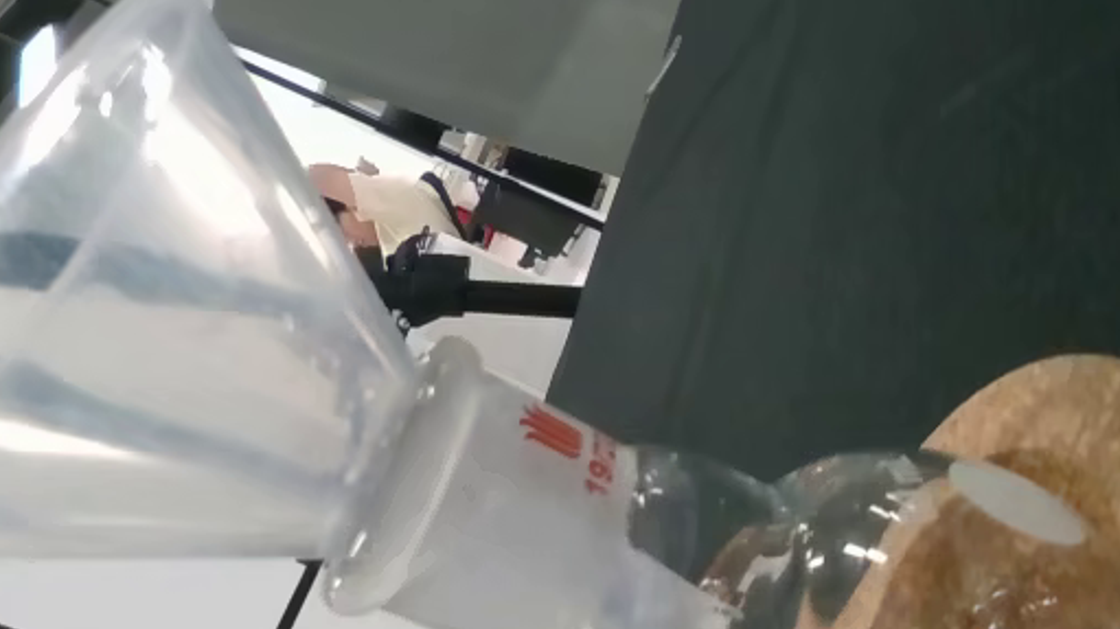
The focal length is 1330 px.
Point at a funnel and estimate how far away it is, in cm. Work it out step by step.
Position in the image: (132, 353)
Edges: (114, 8), (117, 555)
Size in the image = sqrt((117 - 114)^2 + (555 - 8)^2) = 547 px
Real size: about 4.7 cm
Distance from the camera = focal length * real size / size in the image = 1330 * 4.7 / 547 = 11.4 cm
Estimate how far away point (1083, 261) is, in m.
0.210
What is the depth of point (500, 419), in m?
0.121
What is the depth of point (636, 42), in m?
2.007
